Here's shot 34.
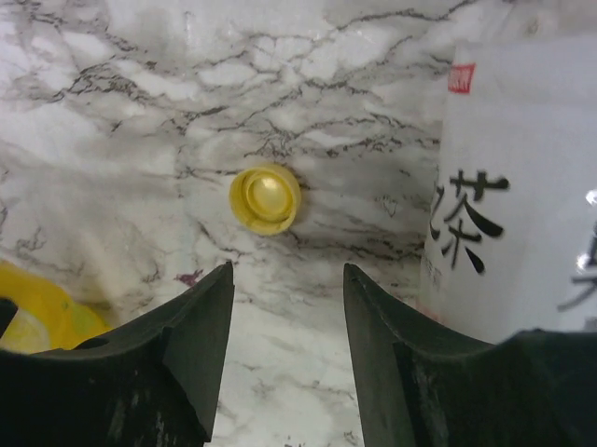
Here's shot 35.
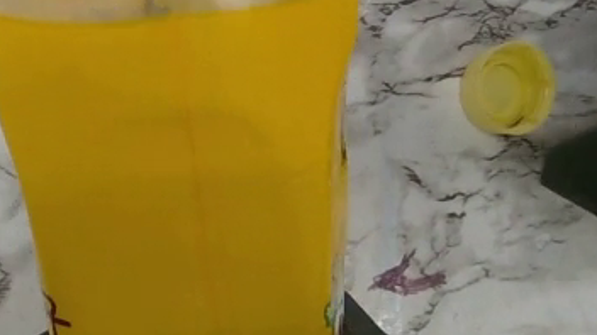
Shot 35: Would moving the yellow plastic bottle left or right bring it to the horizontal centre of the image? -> Right.
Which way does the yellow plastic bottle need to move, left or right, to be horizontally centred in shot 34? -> Right.
